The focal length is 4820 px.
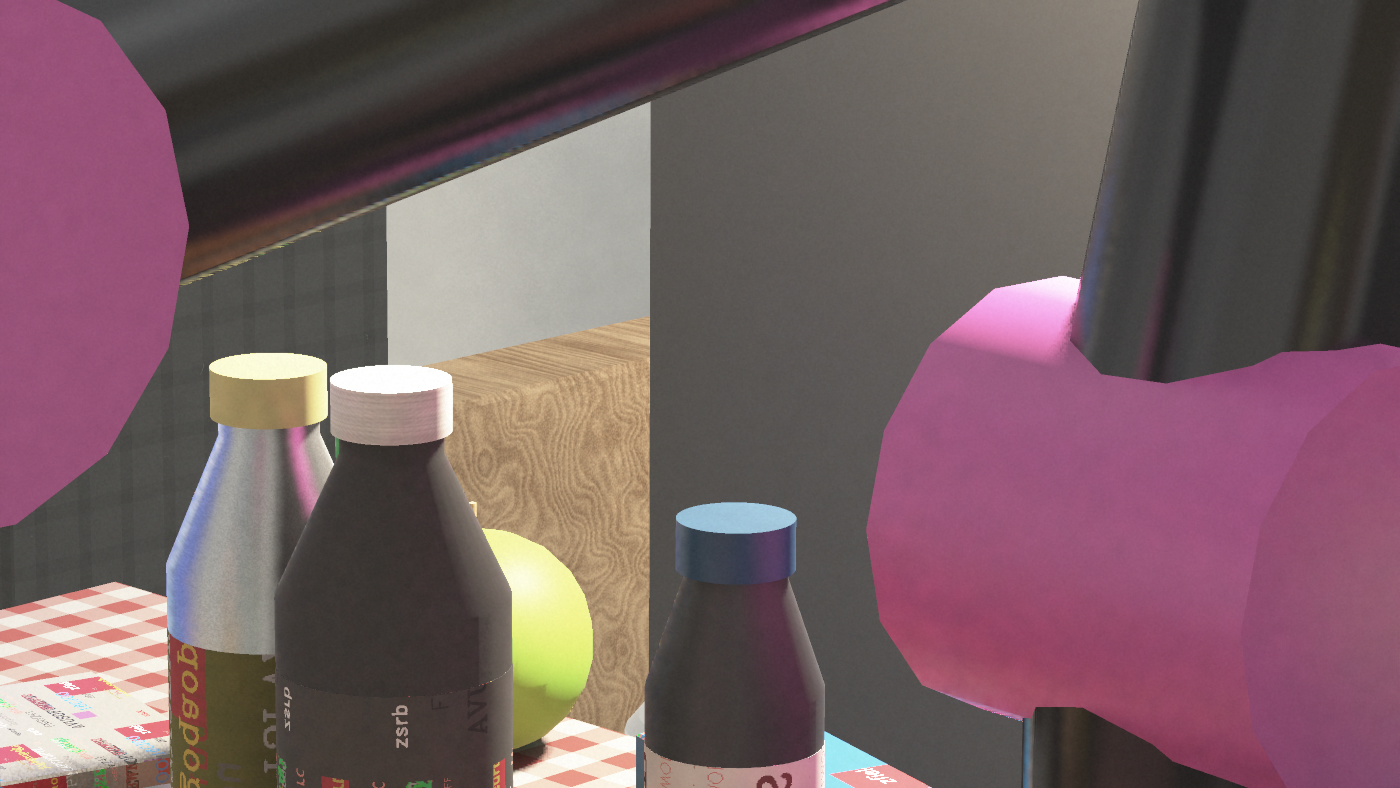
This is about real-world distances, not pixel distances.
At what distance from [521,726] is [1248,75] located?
44.6 centimetres

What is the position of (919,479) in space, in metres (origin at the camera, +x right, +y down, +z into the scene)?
(0.051, 0.020, 1.123)

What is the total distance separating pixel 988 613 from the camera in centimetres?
111.3

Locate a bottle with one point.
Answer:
[735, 660]

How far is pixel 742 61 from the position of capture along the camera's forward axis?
102.8 centimetres

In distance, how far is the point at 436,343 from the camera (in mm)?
4359

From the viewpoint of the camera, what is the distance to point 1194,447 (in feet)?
3.521

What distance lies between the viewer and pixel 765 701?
1186 millimetres

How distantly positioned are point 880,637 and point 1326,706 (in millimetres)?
728

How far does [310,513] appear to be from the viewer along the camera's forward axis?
1.225m

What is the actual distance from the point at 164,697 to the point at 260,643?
32.2 cm

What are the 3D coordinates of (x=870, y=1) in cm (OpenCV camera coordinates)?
(3.6, -8.4, 103.0)

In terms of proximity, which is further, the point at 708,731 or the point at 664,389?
the point at 664,389

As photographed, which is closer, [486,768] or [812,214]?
[486,768]

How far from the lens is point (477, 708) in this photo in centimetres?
118.0

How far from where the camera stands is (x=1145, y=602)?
107.2cm

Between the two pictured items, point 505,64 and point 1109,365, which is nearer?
point 505,64

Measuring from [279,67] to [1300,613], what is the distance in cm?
27.2
